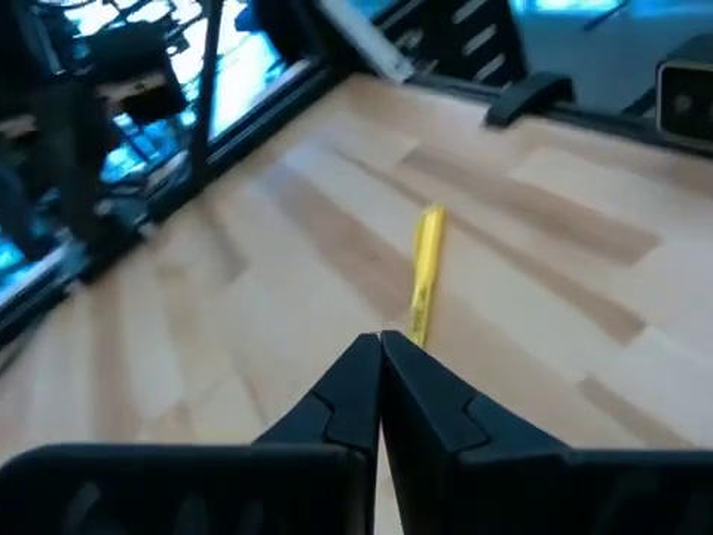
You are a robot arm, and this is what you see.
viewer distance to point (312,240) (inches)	15.2
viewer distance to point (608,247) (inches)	9.8
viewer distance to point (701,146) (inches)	9.3
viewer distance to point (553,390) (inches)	8.3
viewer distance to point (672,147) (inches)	10.8
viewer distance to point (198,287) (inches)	16.6
